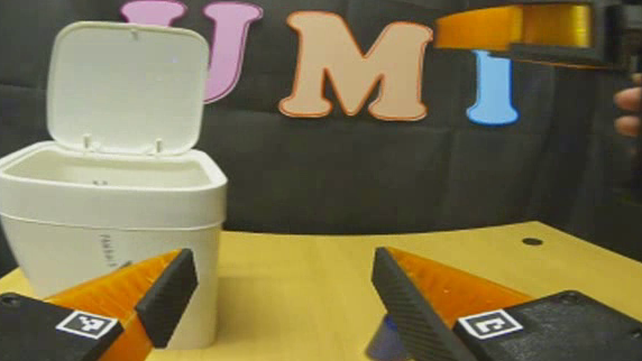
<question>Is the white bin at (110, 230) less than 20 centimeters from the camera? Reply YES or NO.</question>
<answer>NO</answer>
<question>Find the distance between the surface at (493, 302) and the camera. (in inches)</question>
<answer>3.9 inches</answer>
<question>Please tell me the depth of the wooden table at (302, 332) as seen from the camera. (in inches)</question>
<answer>17.2 inches</answer>
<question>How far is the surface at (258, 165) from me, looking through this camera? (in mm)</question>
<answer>770 millimeters</answer>
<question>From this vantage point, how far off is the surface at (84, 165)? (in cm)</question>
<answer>36.8 centimeters</answer>
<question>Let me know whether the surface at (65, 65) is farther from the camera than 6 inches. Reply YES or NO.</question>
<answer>YES</answer>
